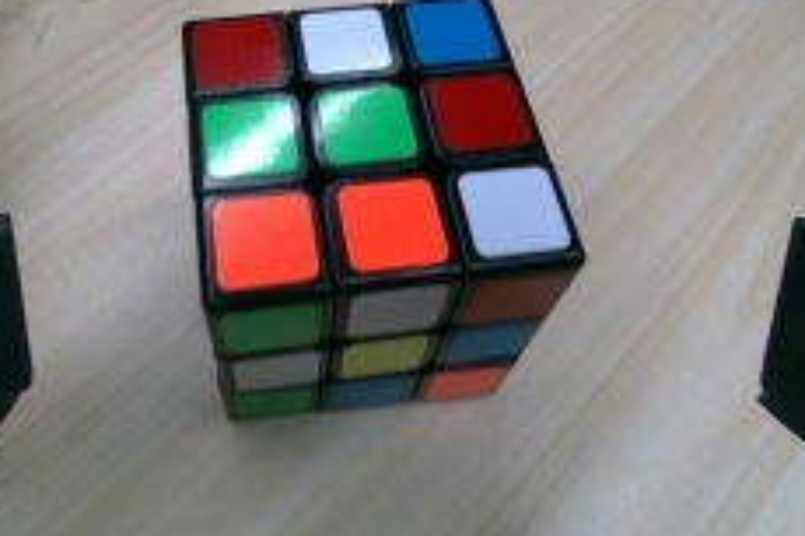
Along the camera's viewing axis, the puzzle cube is 10.9 cm out.
A grasp on the puzzle cube requires a jaw opening of about 5.4 cm.
Judging from the image, the puzzle cube is about 7.6 cm long.
